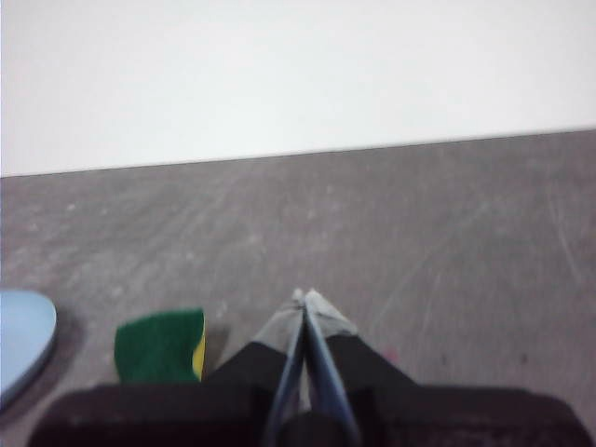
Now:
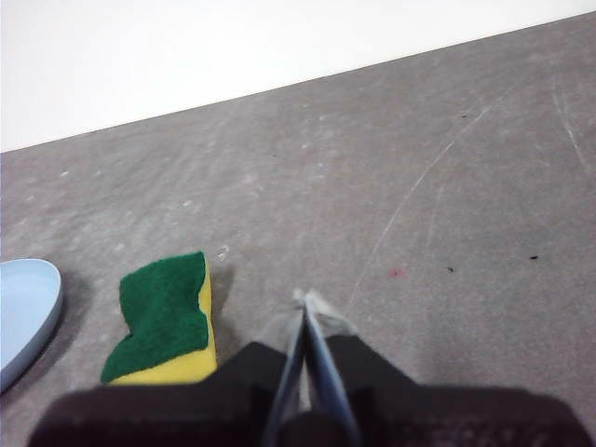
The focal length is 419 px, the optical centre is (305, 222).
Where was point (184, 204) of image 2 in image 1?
[187, 256]
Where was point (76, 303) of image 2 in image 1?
[67, 343]
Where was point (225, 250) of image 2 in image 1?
[223, 310]
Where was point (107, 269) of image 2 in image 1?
[102, 312]
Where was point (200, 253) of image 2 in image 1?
[200, 311]
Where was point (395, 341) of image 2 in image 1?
hidden
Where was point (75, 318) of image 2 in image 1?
[63, 359]
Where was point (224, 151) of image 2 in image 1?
[232, 208]
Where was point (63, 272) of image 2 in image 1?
[59, 309]
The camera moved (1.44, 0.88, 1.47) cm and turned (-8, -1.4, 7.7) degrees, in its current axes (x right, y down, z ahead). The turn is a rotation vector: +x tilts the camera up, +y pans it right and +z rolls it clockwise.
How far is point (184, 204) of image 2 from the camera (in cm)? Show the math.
Match in image 1: (187, 256)
Lens distortion: small
Corrected for the turn = (187, 256) rotated by (8, 1.4, -7.7) degrees = (200, 212)
Shift in x = 200 − 184 = 16 px
Pixels from centre = 200 − 305 = -105 px
Depth = (focal length × move right − pixels from centre × move ahead) ÷ shift = (419 × 1.44 − (-105) × 1.47) ÷ 16 = (603.36 − (-154.35)) ÷ 16 = 757.71 ÷ 16 = 47.4 cm
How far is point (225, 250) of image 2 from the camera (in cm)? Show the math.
Match in image 1: (223, 310)
Lens distortion: small
Corrected for the turn = (223, 310) rotated by (8, 1.4, -7.7) degrees = (243, 259)
Shift in x = 243 − 225 = 18 px
Pixels from centre = 243 − 305 = -62 px
Depth = (focal length × move right − pixels from centre × move ahead) ÷ shift = (419 × 1.44 − (-62) × 1.47) ÷ 18 = (603.36 − (-91.14)) ÷ 18 = 694.5 ÷ 18 = 38.6 cm
